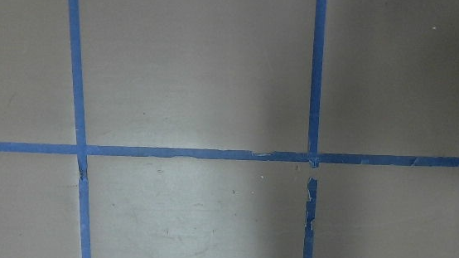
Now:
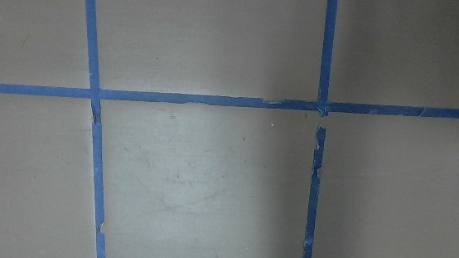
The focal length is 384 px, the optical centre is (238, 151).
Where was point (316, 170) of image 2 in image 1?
[310, 222]
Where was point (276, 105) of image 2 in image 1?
[265, 157]
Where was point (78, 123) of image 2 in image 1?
[64, 179]
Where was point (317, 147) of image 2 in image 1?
[309, 199]
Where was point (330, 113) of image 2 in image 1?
[321, 164]
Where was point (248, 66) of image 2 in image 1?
[235, 119]
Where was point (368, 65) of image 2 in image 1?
[357, 115]
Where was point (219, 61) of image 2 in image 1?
[207, 115]
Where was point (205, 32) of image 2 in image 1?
[192, 87]
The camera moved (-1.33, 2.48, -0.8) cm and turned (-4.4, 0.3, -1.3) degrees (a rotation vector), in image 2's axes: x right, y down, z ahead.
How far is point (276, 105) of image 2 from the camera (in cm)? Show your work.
Match in image 1: (265, 157)
Lens distortion: small
Without the rotation = (265, 157) rotated by (4.4, -0.3, 1.3) degrees = (263, 128)
Shift in y = 128 - 105 = 23 px
Pixels from centre = 128 - 151 = -23 px
Depth = (focal length * move down - pixels from centre * move ahead) / shift = (384 * 2.48 - (-23) * (-0.8)) / 23 = (952.32 - 18.4) / 23 = 933.92 / 23 = 40.6 cm
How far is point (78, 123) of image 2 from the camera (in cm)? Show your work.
Match in image 1: (64, 179)
Lens distortion: small
Without the rotation = (64, 179) rotated by (4.4, -0.3, 1.3) degrees = (62, 146)
Shift in y = 146 - 123 = 23 px
Pixels from centre = 146 - 151 = -5 px
Depth = (focal length * move down - pixels from centre * move ahead) / shift = (384 * 2.48 - (-5) * (-0.8)) / 23 = (952.32 - 4) / 23 = 948.32 / 23 = 41.2 cm
